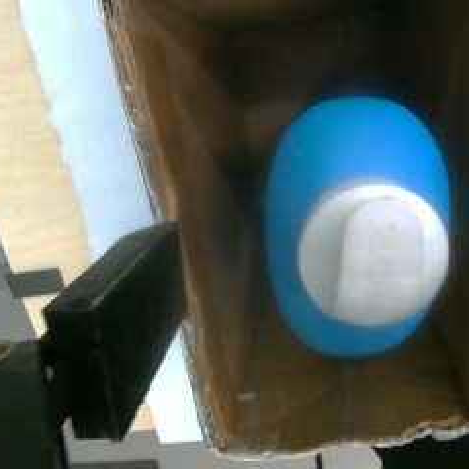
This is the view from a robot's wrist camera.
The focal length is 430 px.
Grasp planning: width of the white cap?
approximately 0.031 m
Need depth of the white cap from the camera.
approximately 0.083 m
